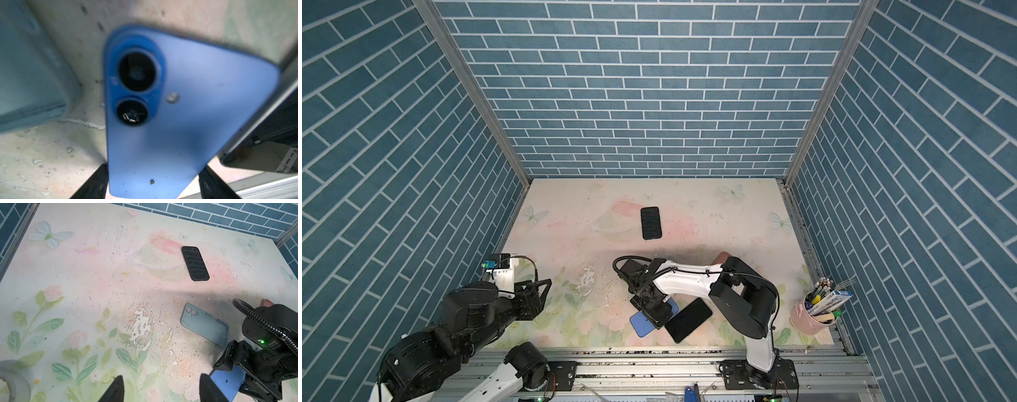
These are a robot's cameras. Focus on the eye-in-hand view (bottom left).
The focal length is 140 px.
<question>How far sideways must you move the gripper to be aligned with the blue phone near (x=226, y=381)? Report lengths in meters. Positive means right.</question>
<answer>+0.169</answer>
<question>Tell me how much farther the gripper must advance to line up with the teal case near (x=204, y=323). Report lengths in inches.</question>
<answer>11.4</answer>
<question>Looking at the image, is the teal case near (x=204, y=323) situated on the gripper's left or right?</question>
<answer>right</answer>
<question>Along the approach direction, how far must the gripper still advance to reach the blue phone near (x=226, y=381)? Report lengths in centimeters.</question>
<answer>16.8</answer>
